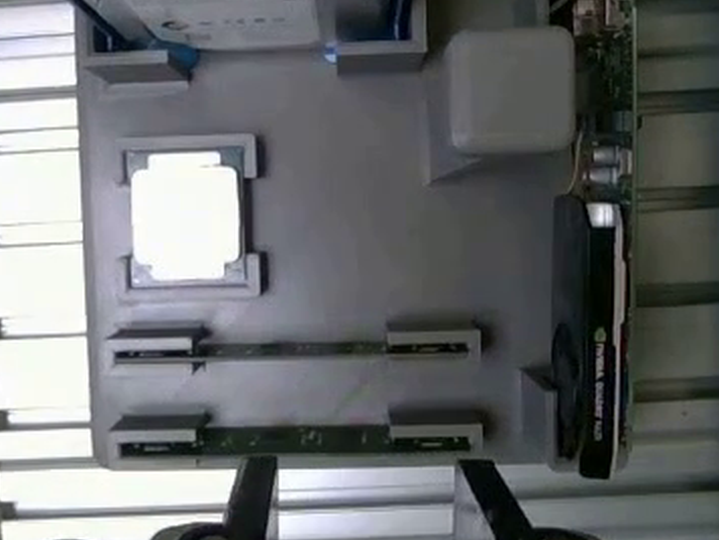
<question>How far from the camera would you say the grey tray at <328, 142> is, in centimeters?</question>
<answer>32.0 centimeters</answer>
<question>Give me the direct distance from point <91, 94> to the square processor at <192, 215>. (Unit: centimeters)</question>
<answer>6.9 centimeters</answer>
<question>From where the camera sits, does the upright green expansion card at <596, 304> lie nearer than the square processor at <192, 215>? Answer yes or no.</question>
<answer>Yes</answer>
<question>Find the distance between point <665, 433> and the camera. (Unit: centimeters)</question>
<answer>33.9 centimeters</answer>
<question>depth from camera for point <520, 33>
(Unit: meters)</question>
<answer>0.183 meters</answer>
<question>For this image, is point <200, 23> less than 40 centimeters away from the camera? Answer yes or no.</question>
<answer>Yes</answer>
